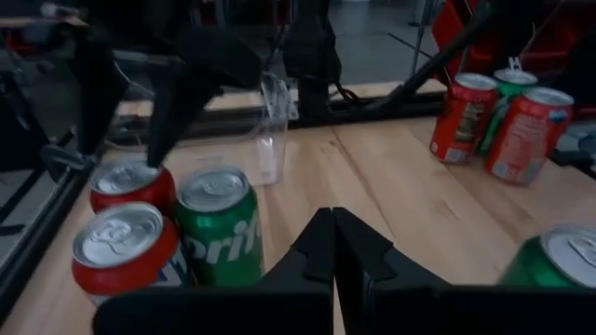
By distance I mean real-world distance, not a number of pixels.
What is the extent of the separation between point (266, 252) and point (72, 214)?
0.258 meters

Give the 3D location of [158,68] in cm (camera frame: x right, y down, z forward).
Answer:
(-9.5, -6.9, 20.2)

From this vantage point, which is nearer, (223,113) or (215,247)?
(215,247)

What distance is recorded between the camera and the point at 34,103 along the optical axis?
8.528 feet

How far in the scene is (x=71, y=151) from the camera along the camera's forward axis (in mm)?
437

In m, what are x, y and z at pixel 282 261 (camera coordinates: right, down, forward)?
(-0.004, 0.021, 0.067)

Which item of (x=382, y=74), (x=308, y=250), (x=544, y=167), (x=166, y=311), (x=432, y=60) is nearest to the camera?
(x=166, y=311)

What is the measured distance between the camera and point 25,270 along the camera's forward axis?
0.997 feet

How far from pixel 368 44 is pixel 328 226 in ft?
14.821

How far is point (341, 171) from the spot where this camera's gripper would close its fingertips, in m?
0.345

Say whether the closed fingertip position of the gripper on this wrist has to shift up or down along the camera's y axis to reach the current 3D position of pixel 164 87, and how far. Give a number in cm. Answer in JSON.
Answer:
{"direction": "up", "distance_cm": 7.6}

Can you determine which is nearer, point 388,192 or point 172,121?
point 172,121

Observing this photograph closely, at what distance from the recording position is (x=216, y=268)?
0.240m

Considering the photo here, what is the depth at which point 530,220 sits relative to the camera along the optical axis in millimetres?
372

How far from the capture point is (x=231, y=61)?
19.5 cm

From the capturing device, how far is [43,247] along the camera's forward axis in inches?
13.00

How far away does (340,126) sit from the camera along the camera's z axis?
1.851 ft

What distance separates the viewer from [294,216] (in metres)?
0.377

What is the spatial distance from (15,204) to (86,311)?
1969mm

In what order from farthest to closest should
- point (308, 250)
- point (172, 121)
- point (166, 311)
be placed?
point (172, 121), point (308, 250), point (166, 311)

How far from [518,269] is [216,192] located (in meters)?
0.214

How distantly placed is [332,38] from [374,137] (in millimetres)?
180

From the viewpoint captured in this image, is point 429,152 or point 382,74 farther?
point 382,74

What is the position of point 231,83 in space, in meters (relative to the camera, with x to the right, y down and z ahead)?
(-0.052, -0.066, 0.228)

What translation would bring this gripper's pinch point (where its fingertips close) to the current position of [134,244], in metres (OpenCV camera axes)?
(-0.114, 0.027, 0.078)

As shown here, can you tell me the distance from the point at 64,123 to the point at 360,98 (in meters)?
2.613

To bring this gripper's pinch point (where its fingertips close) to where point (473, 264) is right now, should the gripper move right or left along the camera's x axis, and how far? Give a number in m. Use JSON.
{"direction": "right", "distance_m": 0.175}
